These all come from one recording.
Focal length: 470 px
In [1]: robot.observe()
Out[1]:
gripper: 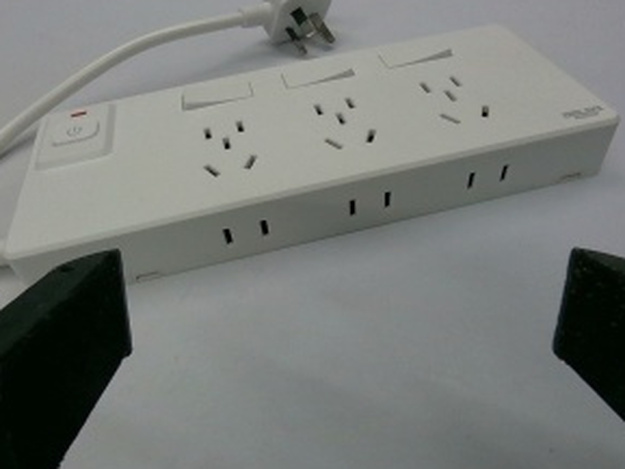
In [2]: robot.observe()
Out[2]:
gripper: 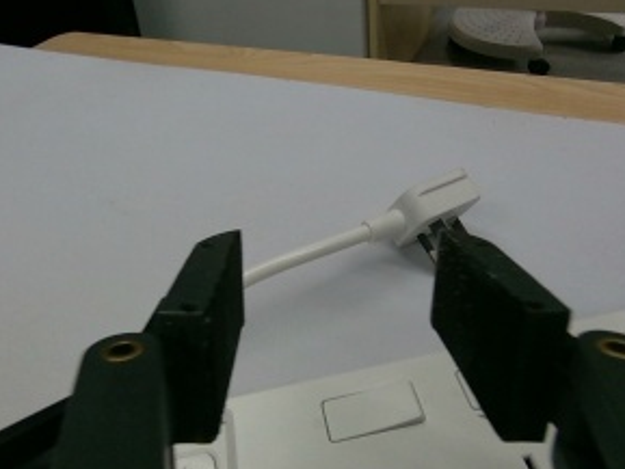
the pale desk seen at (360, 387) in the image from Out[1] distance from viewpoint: 13.1 centimetres
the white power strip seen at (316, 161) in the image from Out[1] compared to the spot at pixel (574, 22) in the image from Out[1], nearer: The white power strip seen at (316, 161) in the image from Out[1]
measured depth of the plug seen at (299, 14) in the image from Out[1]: 25.6 centimetres
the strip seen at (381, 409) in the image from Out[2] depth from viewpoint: 14.5 centimetres
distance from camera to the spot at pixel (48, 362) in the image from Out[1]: 6.6 centimetres
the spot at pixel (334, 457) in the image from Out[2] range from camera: 13.6 centimetres
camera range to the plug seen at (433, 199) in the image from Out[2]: 20.2 centimetres
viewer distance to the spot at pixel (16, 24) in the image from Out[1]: 34.0 centimetres
